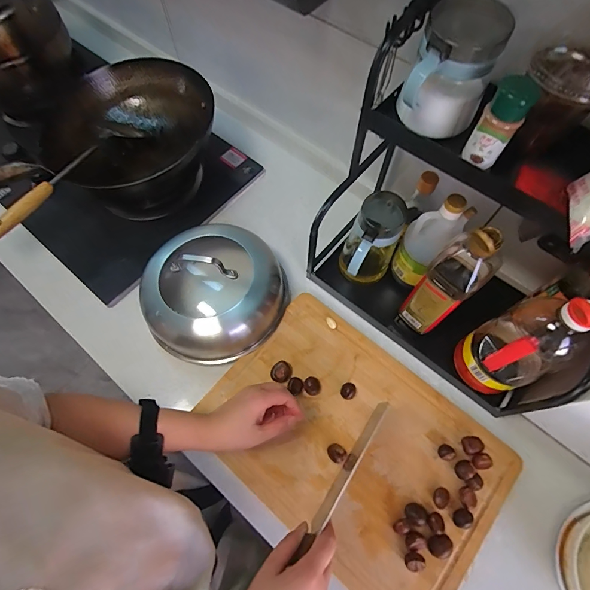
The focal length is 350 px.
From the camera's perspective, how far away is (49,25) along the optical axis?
0.647 meters

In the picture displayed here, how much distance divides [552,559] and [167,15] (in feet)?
4.069

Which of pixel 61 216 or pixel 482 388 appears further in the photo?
pixel 61 216

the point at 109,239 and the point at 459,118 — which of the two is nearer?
the point at 459,118

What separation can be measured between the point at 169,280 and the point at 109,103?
1.185 ft

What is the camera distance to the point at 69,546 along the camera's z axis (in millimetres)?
243

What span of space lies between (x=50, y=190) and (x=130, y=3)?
0.579 metres

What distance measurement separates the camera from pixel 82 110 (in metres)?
0.702

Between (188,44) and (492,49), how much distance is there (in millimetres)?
803

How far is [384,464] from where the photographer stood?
0.534 metres

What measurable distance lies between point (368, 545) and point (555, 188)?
1.662ft

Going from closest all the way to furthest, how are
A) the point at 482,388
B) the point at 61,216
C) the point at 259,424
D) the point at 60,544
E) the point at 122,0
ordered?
the point at 60,544 < the point at 259,424 < the point at 482,388 < the point at 61,216 < the point at 122,0

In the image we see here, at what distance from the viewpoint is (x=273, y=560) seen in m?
0.369

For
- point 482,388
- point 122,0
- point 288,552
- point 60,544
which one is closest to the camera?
point 60,544

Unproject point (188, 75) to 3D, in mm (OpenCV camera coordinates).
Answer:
(-195, -402, 651)

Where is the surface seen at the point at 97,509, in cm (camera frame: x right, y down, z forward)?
(-15.5, 16.9, 27.9)

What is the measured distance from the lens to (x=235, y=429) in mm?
452

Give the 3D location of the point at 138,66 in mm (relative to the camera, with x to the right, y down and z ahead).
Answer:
(-290, -423, 658)

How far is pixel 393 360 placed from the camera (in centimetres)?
61.7

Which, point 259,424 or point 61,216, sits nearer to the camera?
point 259,424

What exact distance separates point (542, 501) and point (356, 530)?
28.3cm

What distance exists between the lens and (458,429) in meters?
0.553

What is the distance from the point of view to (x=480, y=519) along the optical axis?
19.87 inches
